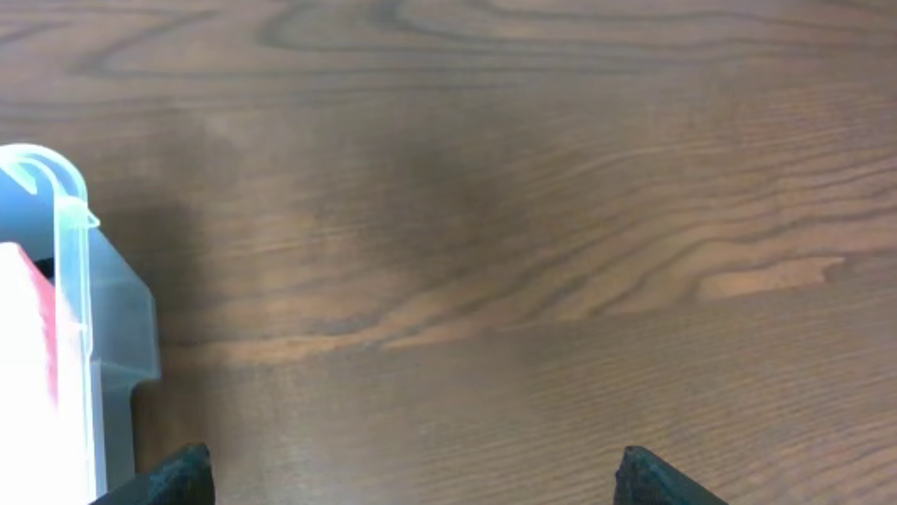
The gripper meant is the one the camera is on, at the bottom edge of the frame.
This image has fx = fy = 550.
The container @ column 74, row 241 lies roughly 21cm from the fingertips.
